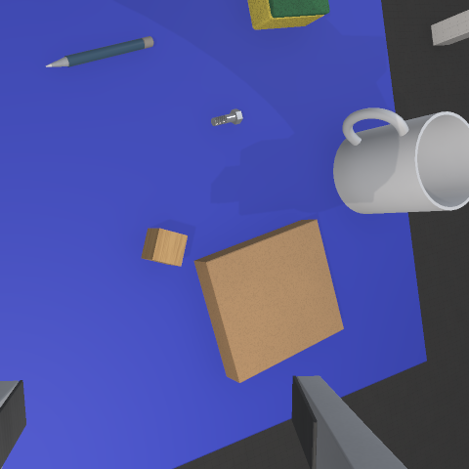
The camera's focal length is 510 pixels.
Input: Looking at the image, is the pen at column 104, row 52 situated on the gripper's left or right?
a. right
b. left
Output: b.
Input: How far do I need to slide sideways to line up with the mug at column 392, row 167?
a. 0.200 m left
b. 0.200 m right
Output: b.
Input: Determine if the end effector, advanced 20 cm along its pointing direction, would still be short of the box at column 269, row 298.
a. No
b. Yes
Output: b.
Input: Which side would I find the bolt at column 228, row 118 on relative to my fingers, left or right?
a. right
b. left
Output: a.
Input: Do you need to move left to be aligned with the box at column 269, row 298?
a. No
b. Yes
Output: a.
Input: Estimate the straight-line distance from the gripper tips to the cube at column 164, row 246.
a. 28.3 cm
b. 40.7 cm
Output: a.
